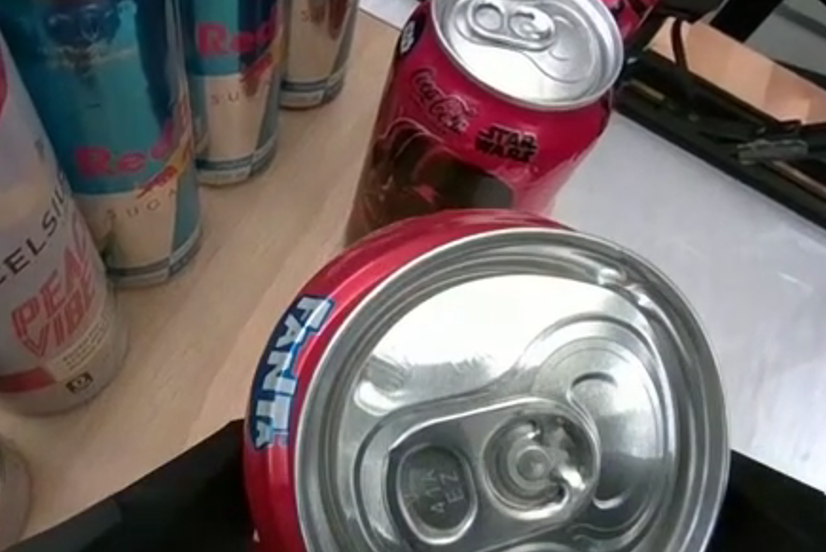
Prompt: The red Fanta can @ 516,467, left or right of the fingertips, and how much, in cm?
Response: right: 0.6 cm

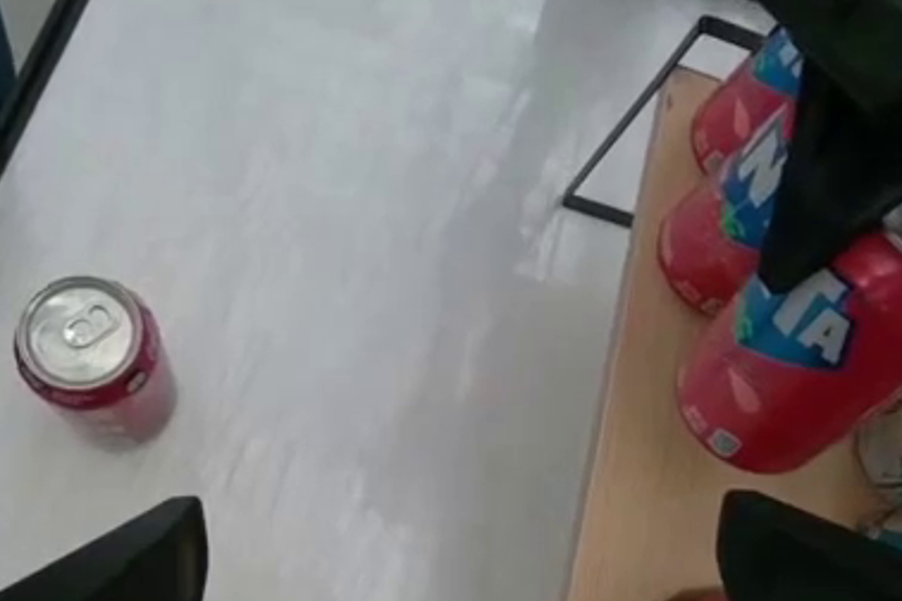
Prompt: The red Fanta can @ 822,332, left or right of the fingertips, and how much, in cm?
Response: right: 12.8 cm

